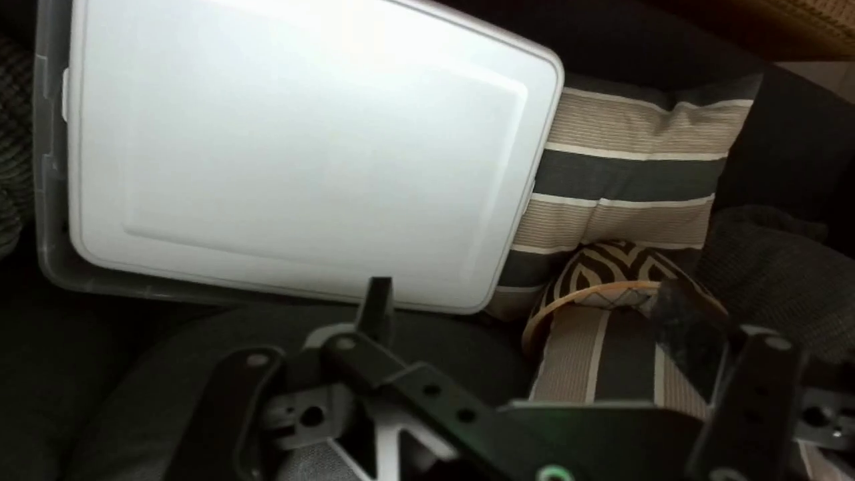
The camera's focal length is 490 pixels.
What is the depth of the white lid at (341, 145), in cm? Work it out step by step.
Actual size: about 57.0 cm
Edges: (68, 115), (536, 168)
Size in pixels = sqrt((536 - 68)^2 + (168 - 115)^2) = 471 px
Depth = focal length * actual size / size in pixels = 490 * 57.0 / 471 = 59.3 cm
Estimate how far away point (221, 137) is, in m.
0.583
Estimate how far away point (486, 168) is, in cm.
68.6
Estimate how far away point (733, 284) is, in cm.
86.4
